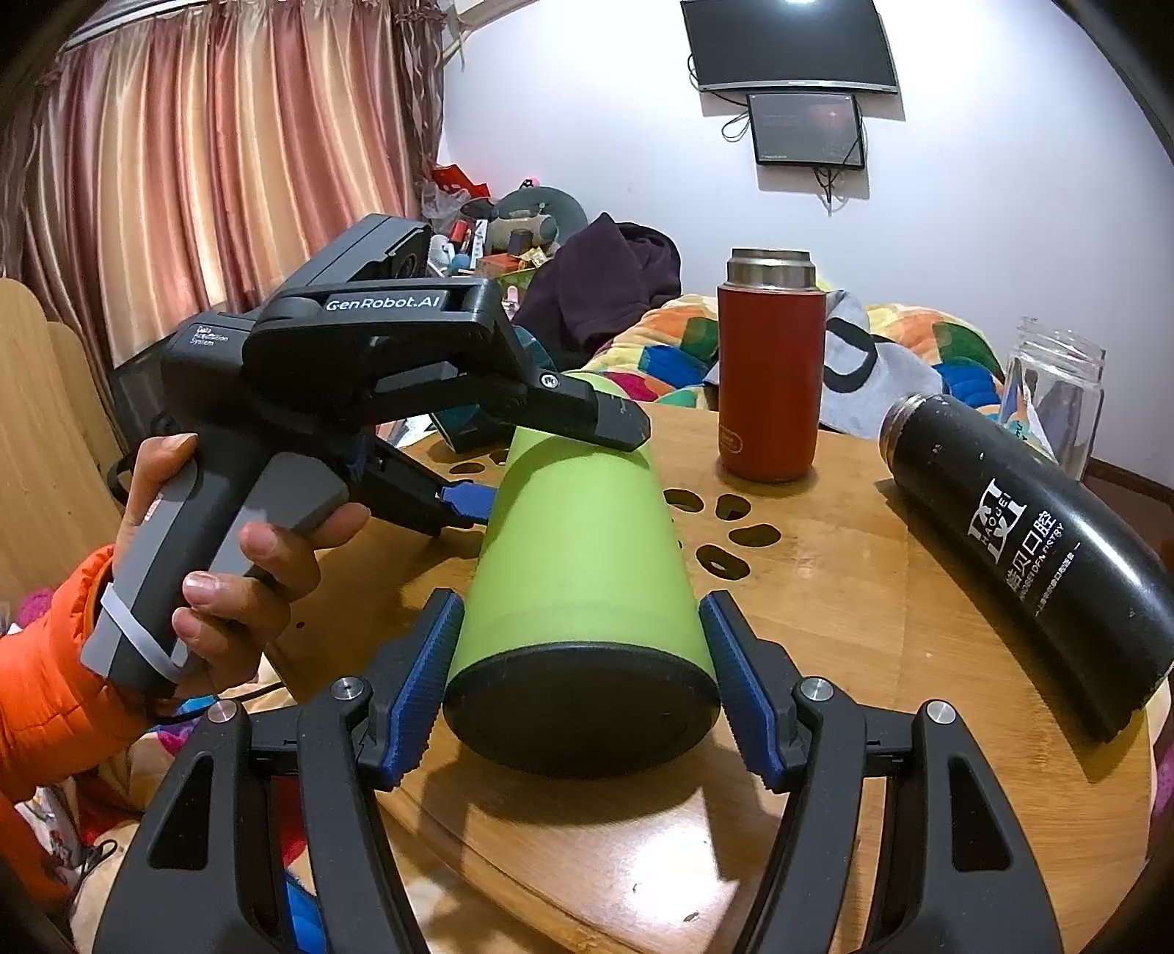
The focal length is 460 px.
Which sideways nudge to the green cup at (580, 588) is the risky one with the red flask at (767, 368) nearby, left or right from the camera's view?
right
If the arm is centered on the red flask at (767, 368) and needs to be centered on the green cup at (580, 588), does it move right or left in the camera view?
left
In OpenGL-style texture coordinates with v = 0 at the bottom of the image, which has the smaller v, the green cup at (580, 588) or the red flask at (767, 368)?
the green cup
